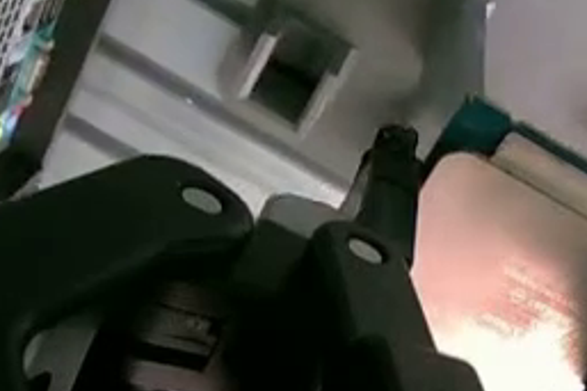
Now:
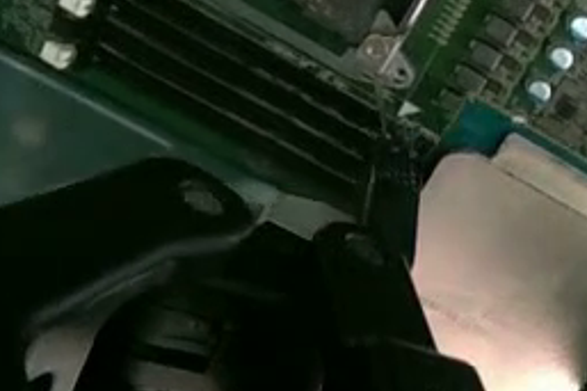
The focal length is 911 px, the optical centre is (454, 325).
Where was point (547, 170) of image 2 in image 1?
moved
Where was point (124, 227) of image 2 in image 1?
on the gripper
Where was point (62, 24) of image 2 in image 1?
out of view
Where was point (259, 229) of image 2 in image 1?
on the gripper
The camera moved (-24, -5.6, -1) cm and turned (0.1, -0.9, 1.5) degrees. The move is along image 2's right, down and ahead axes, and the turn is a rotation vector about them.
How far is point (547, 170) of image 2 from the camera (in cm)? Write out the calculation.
Match in image 1: it moved, so can't triangulate
Estimated depth ≈ 13.5 cm
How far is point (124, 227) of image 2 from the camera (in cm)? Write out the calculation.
Match in image 1: it moves with the camera, so can't triangulate
Estimated depth ≈ 9.5 cm
